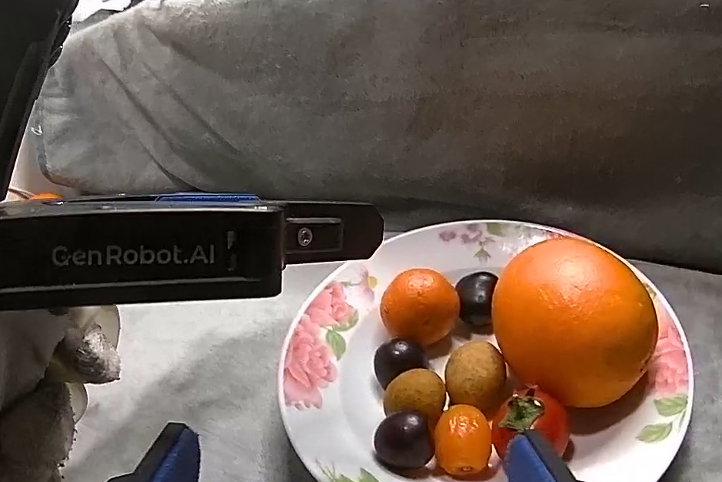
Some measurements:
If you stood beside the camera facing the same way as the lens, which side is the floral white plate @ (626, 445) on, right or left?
right
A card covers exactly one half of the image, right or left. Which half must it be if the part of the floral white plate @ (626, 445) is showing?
left
